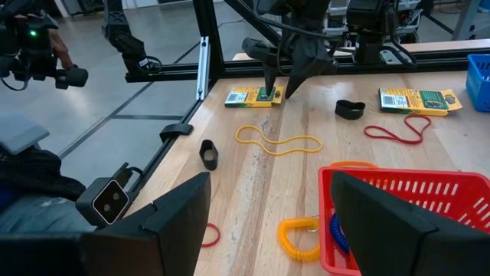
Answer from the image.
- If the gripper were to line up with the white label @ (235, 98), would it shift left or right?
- I'd say left.
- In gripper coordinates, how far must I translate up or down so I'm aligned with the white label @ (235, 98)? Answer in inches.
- The gripper should go 1.9 in down.
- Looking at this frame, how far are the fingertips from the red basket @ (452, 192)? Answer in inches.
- Close to 9.7 in.
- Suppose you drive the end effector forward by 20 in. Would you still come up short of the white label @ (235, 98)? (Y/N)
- N
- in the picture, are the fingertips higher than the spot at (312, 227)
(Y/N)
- Y.
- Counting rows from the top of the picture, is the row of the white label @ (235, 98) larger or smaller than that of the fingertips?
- The row number is smaller for the white label @ (235, 98).
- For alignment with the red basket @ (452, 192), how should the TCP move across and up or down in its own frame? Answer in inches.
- It's 7.8 in right and 3.3 in down.
